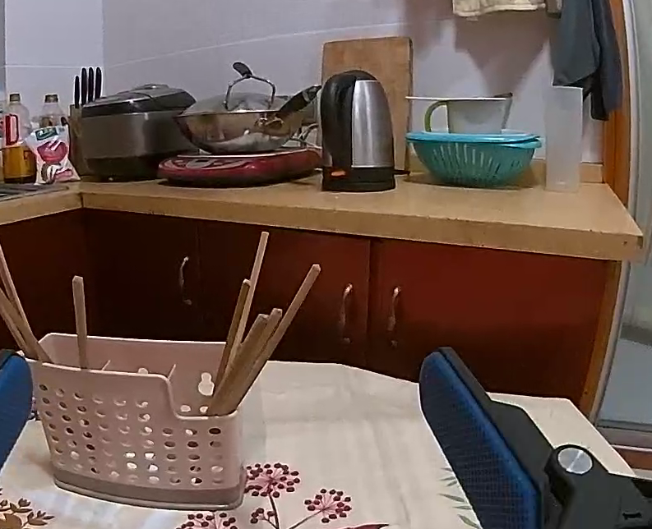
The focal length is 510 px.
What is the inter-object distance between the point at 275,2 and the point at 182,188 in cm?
70.4

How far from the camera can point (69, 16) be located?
5.009 feet

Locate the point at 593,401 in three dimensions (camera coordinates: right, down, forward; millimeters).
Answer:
(450, 230, 737)

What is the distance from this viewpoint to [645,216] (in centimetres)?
129.0

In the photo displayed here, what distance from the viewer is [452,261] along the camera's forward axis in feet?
2.472

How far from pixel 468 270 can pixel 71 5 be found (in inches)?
66.10

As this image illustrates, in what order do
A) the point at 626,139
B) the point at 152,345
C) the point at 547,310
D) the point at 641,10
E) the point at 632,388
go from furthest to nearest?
the point at 632,388 → the point at 641,10 → the point at 626,139 → the point at 547,310 → the point at 152,345

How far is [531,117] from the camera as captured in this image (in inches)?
45.19

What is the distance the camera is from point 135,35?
5.299 feet

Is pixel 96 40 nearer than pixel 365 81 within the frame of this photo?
No

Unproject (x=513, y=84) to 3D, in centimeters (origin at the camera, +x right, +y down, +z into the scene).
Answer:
(48.1, -42.7, 114.3)

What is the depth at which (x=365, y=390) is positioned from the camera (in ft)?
2.182

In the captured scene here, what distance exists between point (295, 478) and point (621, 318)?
1258 mm

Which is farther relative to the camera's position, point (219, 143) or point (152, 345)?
point (219, 143)

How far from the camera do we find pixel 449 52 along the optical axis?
1.192 metres

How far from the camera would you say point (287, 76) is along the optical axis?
140.6 cm

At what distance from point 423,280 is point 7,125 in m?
1.248

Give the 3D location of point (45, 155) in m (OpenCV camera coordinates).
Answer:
(-0.780, -0.301, 1.241)

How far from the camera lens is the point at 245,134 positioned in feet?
3.661

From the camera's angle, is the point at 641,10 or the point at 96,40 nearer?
the point at 641,10

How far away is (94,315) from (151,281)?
0.251 m

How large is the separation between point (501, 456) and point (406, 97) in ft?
4.064

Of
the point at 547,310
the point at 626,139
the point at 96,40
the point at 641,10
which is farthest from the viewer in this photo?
the point at 96,40
